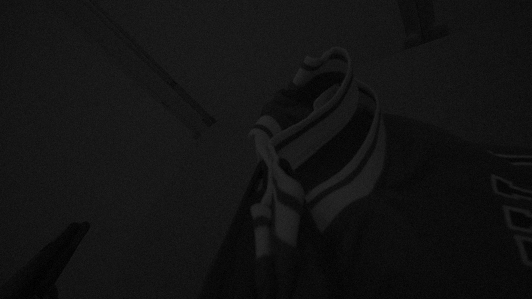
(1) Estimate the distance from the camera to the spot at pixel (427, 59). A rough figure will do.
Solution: It's roughly 24 cm from the lens.
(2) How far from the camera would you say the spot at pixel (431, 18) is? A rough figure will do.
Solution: It's roughly 44 cm from the lens.
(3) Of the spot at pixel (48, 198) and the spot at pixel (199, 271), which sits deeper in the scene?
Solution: I think the spot at pixel (48, 198).
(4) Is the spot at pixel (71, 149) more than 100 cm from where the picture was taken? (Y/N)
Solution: N
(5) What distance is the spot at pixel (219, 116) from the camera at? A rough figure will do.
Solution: Around 102 cm.
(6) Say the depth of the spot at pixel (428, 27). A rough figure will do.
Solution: Its depth is about 46 cm.
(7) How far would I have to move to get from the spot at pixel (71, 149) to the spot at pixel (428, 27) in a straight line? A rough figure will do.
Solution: Just about 111 cm.
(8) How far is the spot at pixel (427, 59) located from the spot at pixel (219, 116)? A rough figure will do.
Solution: Around 89 cm.
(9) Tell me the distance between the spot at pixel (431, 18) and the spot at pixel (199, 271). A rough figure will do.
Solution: They're about 67 cm apart.
